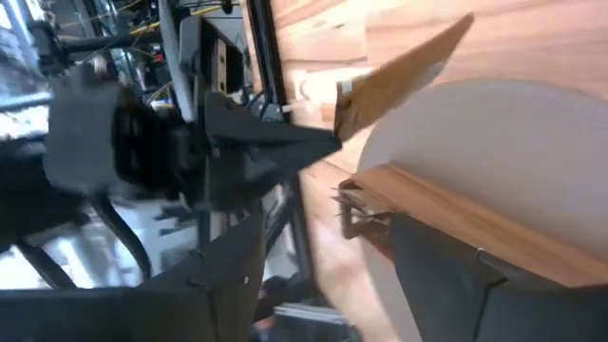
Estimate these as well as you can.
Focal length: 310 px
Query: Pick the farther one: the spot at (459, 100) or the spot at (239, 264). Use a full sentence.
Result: Comparing how far the spot at (459, 100) and the spot at (239, 264) are from the camera, the farther is the spot at (459, 100).
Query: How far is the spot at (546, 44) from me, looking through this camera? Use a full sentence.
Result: The distance between the lens and the spot at (546, 44) is 6.9 inches.
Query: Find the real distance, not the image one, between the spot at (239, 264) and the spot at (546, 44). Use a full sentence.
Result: Between the spot at (239, 264) and the spot at (546, 44), the distance is 8.2 inches.
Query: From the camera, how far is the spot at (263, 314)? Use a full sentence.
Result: The spot at (263, 314) appears at a camera distance of 26.3 inches.
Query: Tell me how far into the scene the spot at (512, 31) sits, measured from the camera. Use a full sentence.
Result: Seen from the camera, the spot at (512, 31) lies at a depth of 7.5 inches.
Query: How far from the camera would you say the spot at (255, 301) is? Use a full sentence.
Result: The distance from the camera to the spot at (255, 301) is 3.6 inches.
